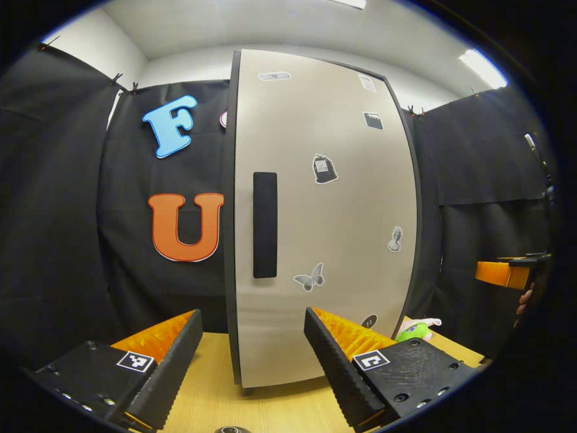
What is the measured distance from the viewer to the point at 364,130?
1.122ft

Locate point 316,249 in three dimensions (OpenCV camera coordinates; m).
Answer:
(0.044, 0.058, 0.311)

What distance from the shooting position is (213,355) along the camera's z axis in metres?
0.520

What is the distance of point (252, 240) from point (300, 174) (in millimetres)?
135

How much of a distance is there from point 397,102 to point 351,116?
17.3 centimetres

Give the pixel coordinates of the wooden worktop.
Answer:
[272, 414]

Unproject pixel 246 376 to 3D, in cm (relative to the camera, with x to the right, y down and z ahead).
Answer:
(-6.8, 36.5, 28.6)

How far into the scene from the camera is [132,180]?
0.635 metres

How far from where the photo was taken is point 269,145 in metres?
0.298

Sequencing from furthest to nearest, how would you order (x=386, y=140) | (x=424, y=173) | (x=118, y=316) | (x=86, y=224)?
(x=424, y=173), (x=118, y=316), (x=86, y=224), (x=386, y=140)

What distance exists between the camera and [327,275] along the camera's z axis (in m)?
0.315

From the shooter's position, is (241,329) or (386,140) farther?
(386,140)

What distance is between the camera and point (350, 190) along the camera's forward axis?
0.327m

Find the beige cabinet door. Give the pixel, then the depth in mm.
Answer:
(327, 213), 316 mm

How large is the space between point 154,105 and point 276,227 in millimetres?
925

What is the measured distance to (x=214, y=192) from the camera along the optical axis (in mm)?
722

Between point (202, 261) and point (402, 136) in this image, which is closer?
point (402, 136)

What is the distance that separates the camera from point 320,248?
31.2 centimetres

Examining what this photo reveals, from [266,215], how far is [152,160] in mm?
685
